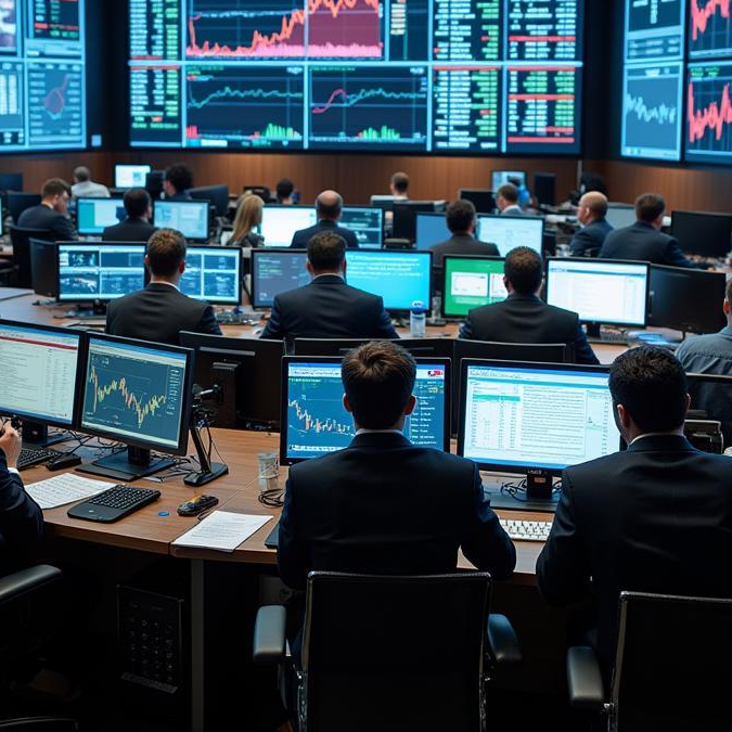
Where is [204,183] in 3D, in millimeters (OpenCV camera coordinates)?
(-1849, -2084, 12773)

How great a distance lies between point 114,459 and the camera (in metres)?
4.02

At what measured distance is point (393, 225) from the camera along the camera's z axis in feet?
29.6

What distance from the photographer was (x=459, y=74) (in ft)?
39.2

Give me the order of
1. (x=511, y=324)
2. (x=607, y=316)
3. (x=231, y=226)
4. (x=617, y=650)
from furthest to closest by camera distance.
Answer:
(x=231, y=226)
(x=607, y=316)
(x=511, y=324)
(x=617, y=650)

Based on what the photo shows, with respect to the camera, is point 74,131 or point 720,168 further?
point 74,131

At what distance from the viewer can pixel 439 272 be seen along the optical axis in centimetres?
706

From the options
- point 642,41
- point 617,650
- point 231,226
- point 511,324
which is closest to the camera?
point 617,650

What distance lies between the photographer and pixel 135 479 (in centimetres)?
383

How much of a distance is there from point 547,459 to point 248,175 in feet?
31.5

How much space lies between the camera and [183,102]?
41.3 feet

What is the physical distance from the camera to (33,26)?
11828mm

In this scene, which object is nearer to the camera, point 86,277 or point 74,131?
point 86,277

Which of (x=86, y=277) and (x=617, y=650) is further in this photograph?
(x=86, y=277)

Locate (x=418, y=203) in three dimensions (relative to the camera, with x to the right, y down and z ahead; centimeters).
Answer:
(43, -136, 933)

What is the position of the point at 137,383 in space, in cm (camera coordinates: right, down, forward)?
(-77, 6, 381)

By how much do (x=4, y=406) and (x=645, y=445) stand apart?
2462 millimetres

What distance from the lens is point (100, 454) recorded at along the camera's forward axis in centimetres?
410

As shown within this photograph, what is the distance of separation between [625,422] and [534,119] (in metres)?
9.64

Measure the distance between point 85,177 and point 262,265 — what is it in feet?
15.2

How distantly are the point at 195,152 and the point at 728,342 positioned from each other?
30.7 ft

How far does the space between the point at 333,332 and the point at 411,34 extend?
7838 millimetres

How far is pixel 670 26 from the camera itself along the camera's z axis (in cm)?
1064
